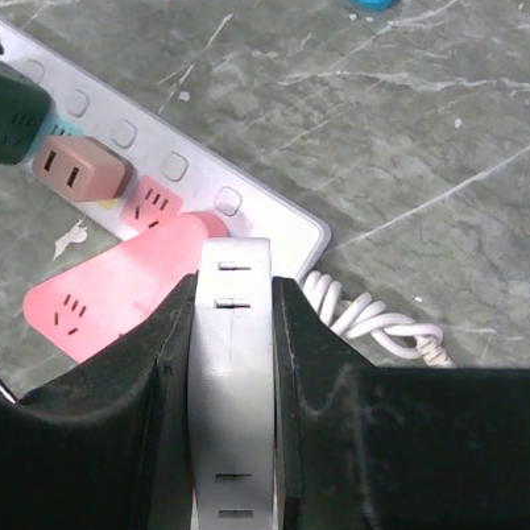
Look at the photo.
(1) Which direction, left or right from the camera's perspective, does the brown USB adapter travel if someone pushes it directly away from the power strip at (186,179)? Answer in JSON.
Solution: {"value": "left"}
(2) If a spotlight sweeping sideways lit the brown USB adapter first and then the power strip, which way was it moving, right or left? Answer in JSON.
Solution: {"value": "right"}
